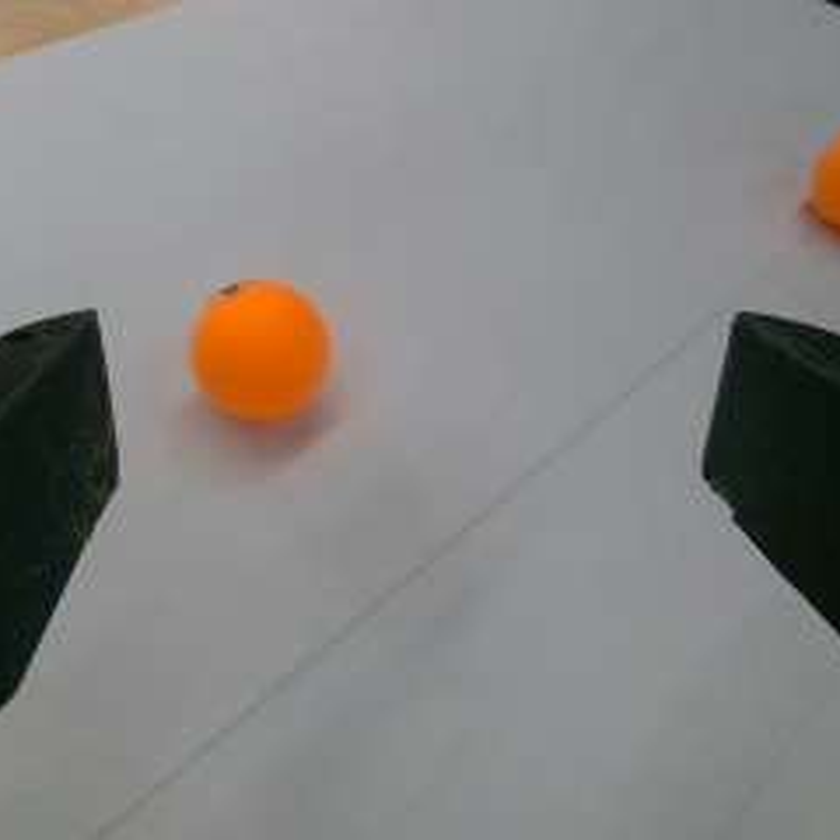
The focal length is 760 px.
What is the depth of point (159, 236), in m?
0.276
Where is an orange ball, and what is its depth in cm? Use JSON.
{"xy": [257, 341], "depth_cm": 20.3}
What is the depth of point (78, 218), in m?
0.279
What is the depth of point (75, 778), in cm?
16.7
